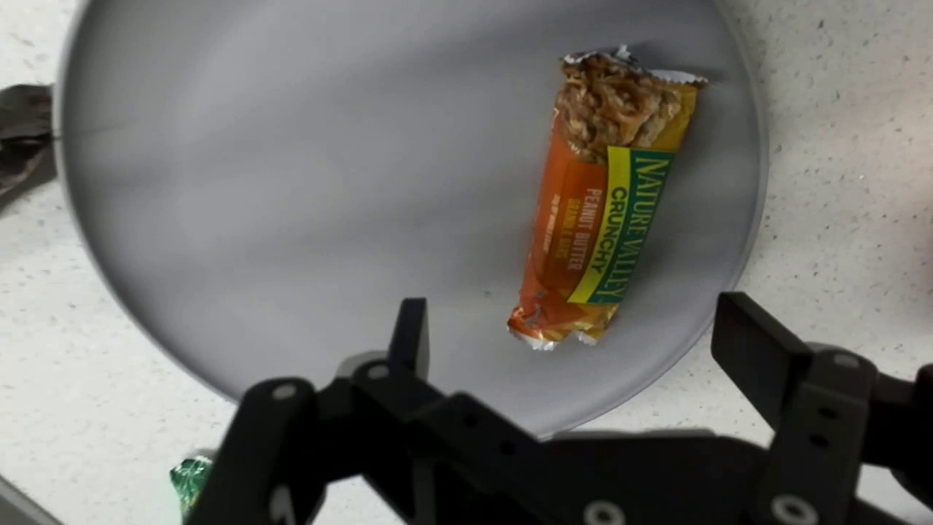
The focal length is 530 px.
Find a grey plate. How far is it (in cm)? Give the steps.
Position in the image: (302, 146)
Edge pixels: (76, 216), (758, 216)
Span in pixels = 758 − 76 = 682 px
Actual span ≈ 28.0 cm
Distance from the camera = focal length × actual span ÷ span in pixels = 530 × 28.0 ÷ 682 = 21.8 cm
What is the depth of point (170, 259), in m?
0.231
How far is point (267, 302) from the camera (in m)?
0.247
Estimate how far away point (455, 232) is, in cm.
23.0
